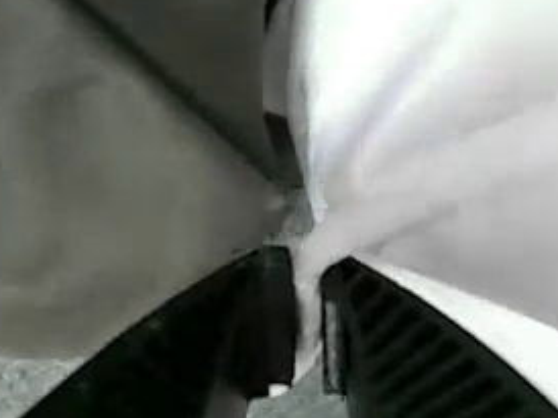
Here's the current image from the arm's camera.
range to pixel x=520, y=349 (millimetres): 172
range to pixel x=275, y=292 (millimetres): 127
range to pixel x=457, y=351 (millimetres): 110
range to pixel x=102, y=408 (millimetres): 101
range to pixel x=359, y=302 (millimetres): 125
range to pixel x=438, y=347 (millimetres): 111
